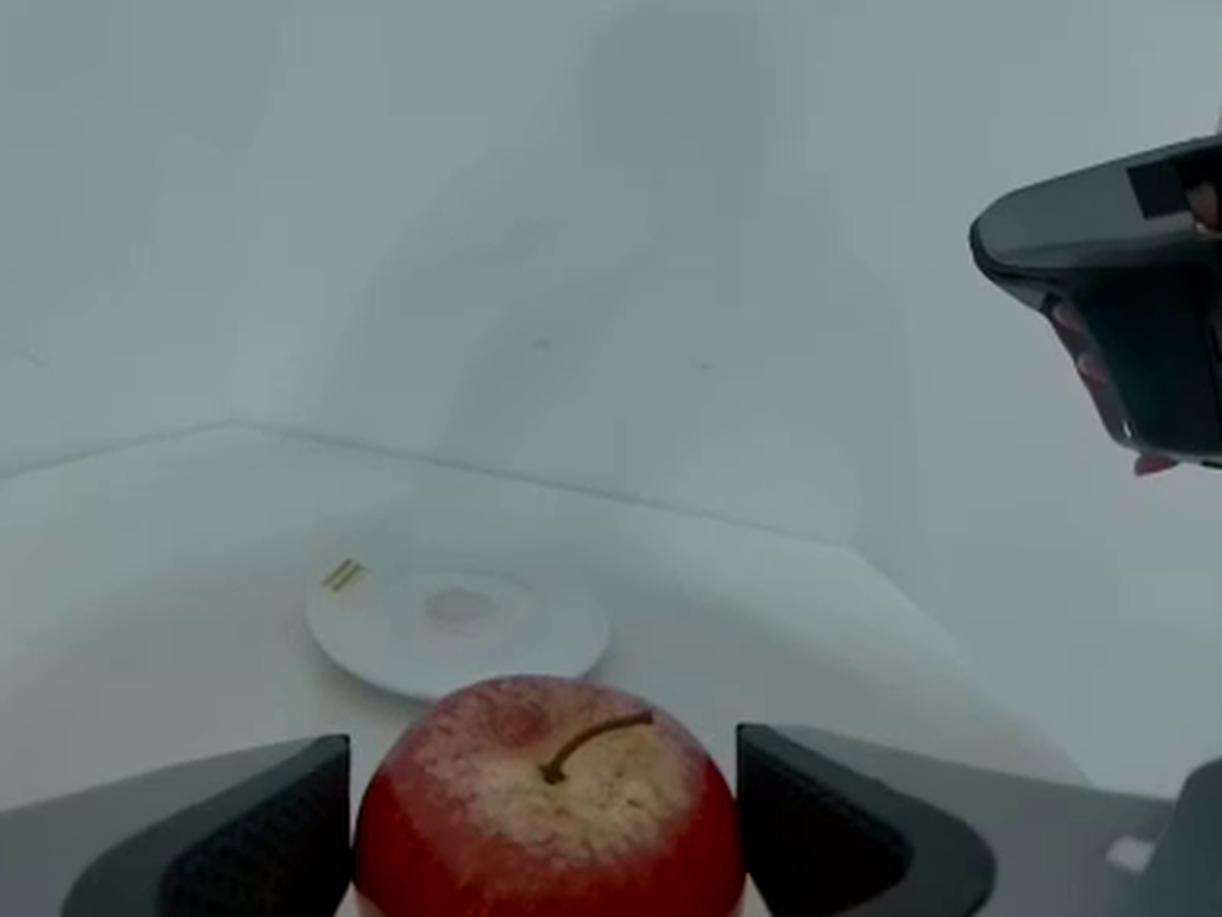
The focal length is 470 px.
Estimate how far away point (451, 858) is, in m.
0.07
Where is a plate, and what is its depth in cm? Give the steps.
Location: (458, 631)
Endpoints: (308, 623), (606, 651)
Size in pixels = √((606 − 308)² + (651 − 623)²) = 299 px
True size ≈ 15.5 cm
Distance from the camera = focal length × true size ÷ size in pixels = 470 × 15.5 ÷ 299 = 24.4 cm
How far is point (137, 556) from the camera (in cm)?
24.3
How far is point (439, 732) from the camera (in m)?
0.09
